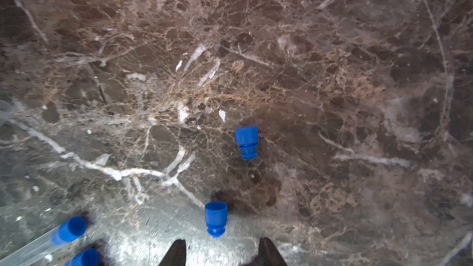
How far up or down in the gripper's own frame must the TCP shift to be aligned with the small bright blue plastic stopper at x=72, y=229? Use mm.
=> 33 millimetres down.
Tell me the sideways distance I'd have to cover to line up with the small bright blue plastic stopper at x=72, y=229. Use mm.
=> 112 millimetres to the left.
